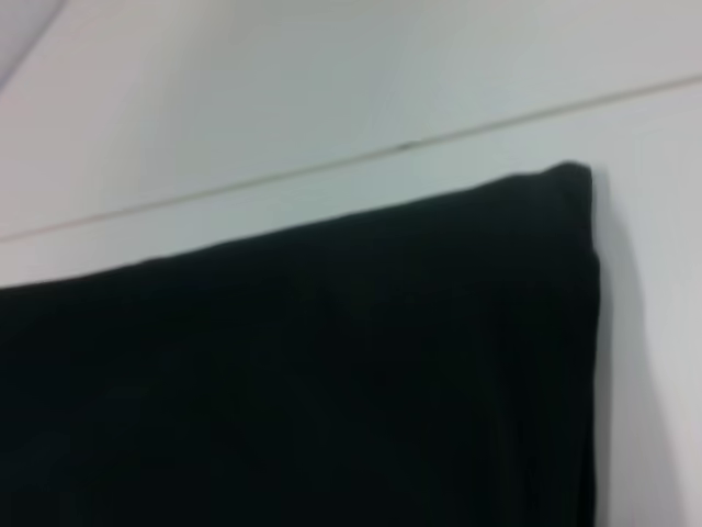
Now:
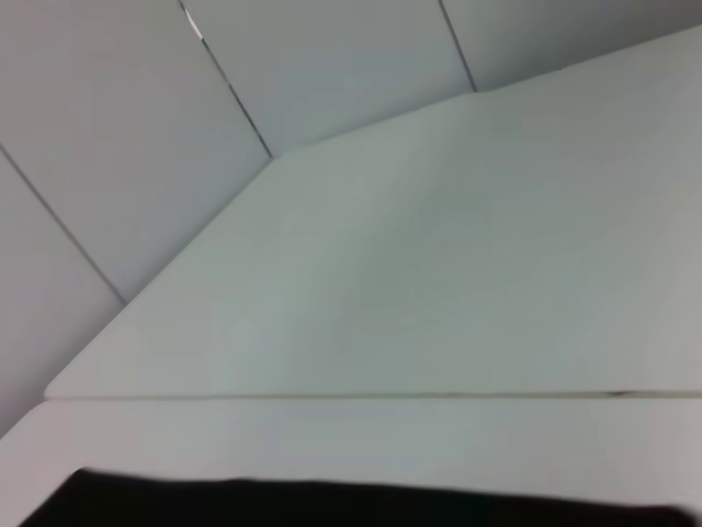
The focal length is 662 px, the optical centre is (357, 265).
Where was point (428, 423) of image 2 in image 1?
[241, 210]
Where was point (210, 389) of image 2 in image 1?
[38, 224]
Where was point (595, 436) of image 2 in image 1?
[379, 188]
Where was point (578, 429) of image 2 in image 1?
[366, 186]
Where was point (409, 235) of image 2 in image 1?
[223, 42]
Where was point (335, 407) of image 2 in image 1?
[158, 215]
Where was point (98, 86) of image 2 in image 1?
out of view
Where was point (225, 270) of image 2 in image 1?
[43, 110]
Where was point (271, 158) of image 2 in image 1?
out of view
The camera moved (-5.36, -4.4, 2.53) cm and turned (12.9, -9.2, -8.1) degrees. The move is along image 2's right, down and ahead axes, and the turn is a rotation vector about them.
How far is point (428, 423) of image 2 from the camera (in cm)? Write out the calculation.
In image 1: (241, 210)
Lens distortion: small
Corrected for the turn = (241, 210) rotated by (-12.9, 9.2, 8.1) degrees = (347, 351)
Parallax in x = 347 - 428 = -81 px
Pixels from centre = 347 - 357 = -10 px
Depth = (focal length × move right - pixels from centre × move ahead) / parallax = (662 × (-5.36) - (-10) × 2.53) / (-81) = (-3548.32 - (-25.3)) / (-81) = -3523.02 / (-81) = 43.5 cm
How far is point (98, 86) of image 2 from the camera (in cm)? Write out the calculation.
In image 1: out of view, so can't triangulate
Depth ≈ 92.6 cm
